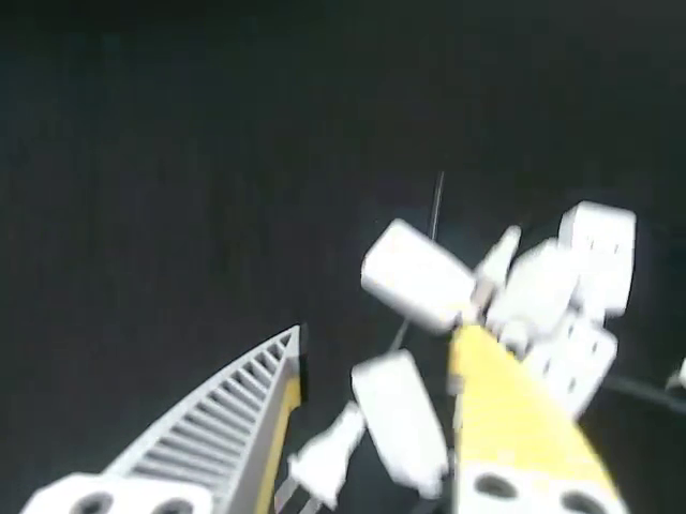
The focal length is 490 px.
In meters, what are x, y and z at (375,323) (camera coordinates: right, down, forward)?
(0.022, 0.035, 0.235)

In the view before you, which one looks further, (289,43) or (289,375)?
(289,43)

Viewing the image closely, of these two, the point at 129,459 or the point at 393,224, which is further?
the point at 393,224

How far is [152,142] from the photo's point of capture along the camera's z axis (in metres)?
0.271

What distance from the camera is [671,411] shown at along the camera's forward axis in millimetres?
223

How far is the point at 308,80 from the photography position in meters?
0.289

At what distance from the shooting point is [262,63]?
0.293 metres

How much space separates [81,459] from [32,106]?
0.646 feet

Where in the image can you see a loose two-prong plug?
(327, 455)

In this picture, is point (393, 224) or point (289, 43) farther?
point (289, 43)

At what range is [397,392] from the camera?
0.670ft

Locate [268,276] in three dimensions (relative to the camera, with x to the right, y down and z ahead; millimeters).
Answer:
(-31, 13, 243)

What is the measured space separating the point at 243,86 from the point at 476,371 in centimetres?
24.4

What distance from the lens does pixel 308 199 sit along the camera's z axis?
25.9 cm

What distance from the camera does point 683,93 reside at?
28.7 cm

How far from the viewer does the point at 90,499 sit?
0.070 meters

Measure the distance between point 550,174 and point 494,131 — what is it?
0.039 m

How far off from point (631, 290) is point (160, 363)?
0.759ft
